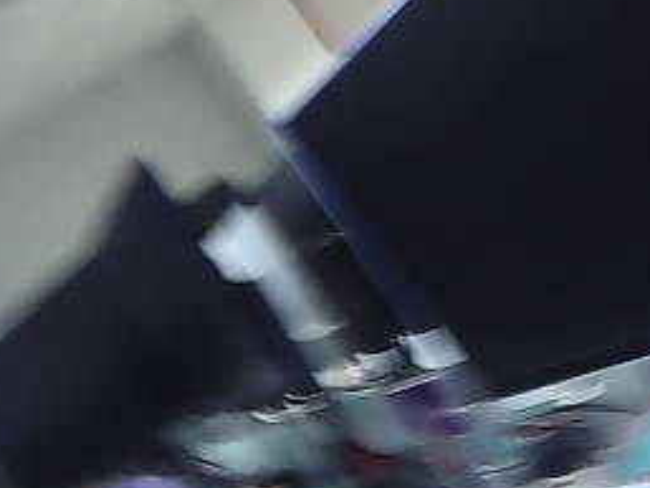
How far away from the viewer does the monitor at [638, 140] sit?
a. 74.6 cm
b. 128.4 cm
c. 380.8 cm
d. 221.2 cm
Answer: a
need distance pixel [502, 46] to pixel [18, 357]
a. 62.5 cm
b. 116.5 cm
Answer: b
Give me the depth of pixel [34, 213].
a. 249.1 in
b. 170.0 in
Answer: a
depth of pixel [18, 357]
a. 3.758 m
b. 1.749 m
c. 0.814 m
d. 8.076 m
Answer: b
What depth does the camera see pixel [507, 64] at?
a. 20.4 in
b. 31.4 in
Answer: b
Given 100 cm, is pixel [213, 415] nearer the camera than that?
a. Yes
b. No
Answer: b
